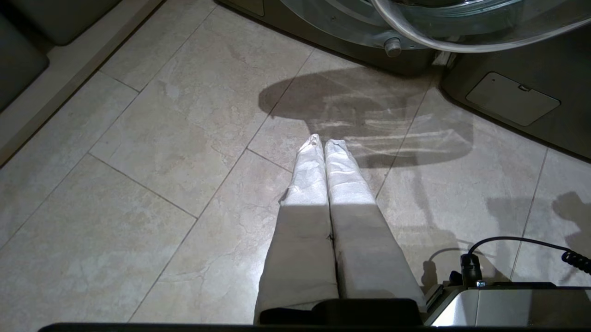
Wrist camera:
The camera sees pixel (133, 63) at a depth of 83.2 cm.
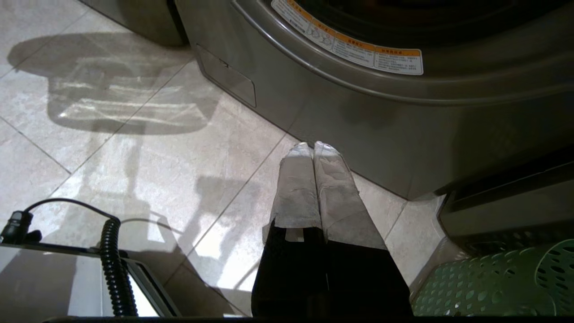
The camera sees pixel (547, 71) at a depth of 28.6 cm.
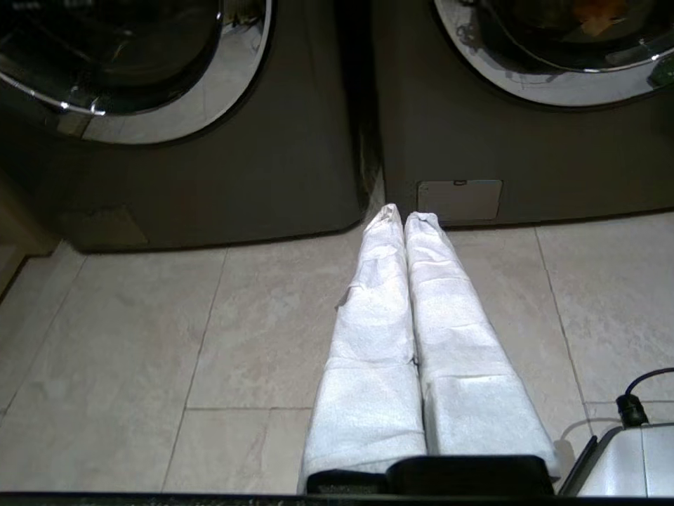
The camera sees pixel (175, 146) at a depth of 80.2 cm.
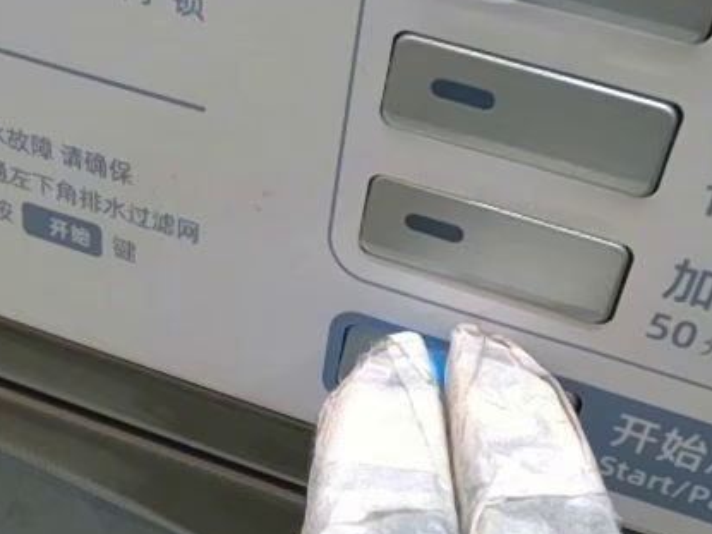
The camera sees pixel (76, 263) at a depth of 14.3 cm.
